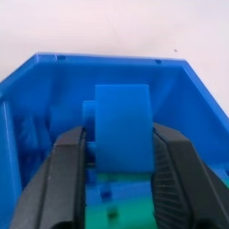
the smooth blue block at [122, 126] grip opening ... 0.7 inches
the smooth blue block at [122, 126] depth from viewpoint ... 3.5 inches
